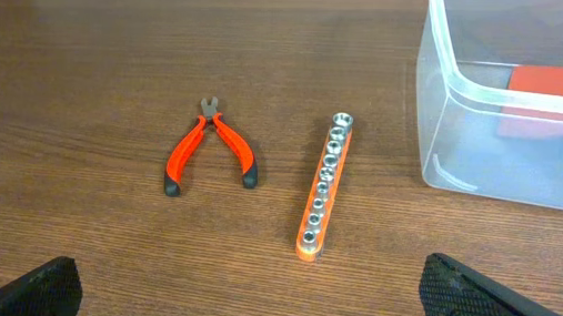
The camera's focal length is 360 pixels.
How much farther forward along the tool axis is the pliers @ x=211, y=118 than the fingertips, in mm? 229
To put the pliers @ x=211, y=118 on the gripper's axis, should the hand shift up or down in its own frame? down
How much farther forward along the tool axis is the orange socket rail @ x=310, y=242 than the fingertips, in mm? 105
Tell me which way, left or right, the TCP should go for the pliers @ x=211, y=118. left
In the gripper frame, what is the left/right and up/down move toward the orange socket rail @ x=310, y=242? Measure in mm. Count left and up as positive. [-36, -80]
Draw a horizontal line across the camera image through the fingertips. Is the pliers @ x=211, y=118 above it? yes
